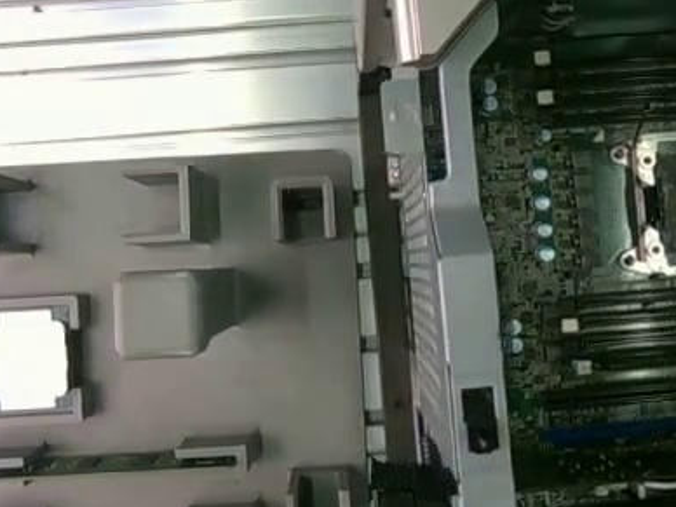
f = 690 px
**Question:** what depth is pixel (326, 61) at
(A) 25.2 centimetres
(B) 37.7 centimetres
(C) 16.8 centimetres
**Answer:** (B)

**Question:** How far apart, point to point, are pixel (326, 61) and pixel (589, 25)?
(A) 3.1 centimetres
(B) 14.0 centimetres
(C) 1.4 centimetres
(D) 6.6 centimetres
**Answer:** (B)

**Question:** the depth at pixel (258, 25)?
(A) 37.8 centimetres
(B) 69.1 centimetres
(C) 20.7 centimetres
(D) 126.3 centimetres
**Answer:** (A)

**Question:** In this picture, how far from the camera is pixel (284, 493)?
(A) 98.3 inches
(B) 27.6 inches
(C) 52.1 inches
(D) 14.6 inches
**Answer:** (D)

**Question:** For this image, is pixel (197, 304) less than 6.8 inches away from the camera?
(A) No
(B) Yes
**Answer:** (A)

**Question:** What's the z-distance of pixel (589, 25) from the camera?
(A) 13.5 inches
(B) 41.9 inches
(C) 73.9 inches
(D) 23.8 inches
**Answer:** (A)

